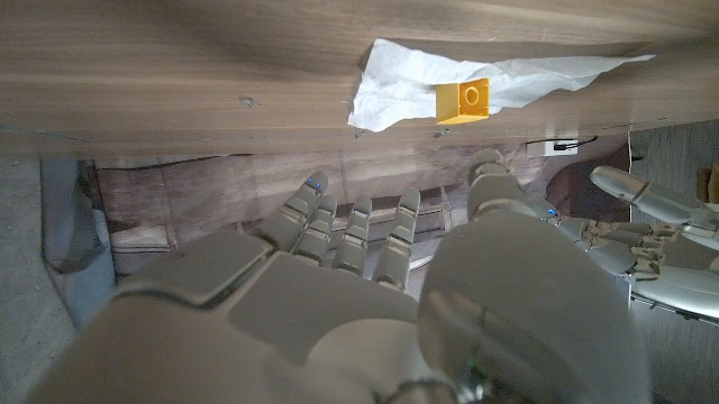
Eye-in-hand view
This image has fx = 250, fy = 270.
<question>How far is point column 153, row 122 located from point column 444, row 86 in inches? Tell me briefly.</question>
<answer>approx 12.7 inches</answer>
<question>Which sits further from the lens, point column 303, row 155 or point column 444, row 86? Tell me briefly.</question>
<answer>Point column 303, row 155 is the farther one.</answer>
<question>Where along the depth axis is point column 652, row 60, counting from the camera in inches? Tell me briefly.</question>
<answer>Roughly 7.7 inches.</answer>
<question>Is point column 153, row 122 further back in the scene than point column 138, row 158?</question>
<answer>no</answer>
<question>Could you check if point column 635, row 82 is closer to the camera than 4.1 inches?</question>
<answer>no</answer>
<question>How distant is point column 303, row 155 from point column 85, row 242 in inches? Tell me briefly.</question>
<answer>That's roughly 20.8 inches.</answer>
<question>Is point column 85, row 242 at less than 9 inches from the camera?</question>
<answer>no</answer>
